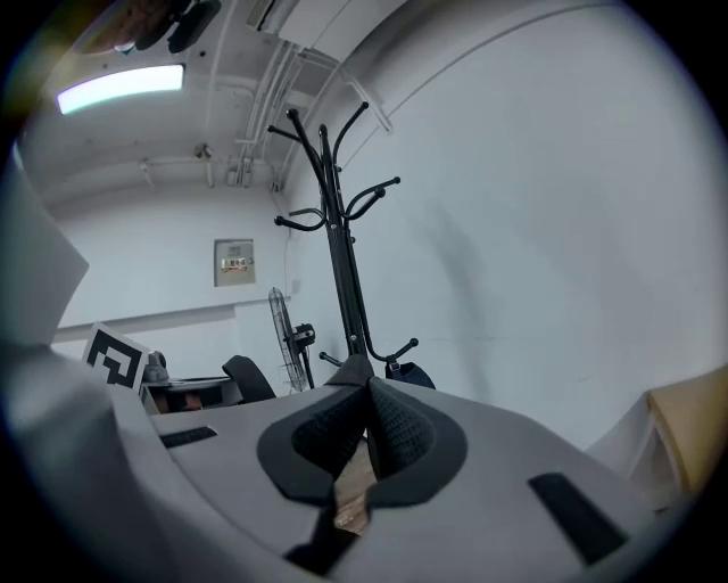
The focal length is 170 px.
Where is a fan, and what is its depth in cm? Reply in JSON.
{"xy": [294, 343], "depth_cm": 121.9}
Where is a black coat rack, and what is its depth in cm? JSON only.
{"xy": [334, 218], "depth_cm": 38.6}
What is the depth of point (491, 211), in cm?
47.4
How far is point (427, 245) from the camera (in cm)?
69.1
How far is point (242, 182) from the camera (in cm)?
204.2
